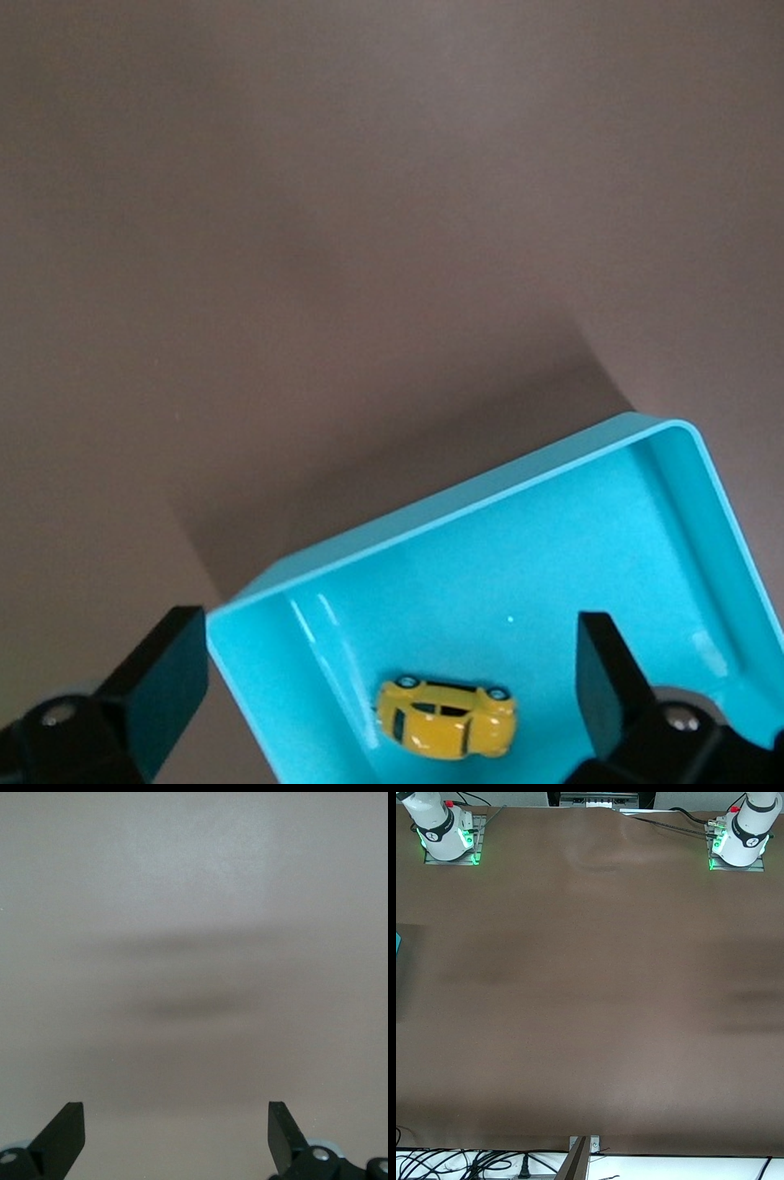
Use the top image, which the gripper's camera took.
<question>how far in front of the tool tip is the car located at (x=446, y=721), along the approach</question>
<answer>267 millimeters</answer>
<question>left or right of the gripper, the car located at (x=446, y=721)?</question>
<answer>right</answer>
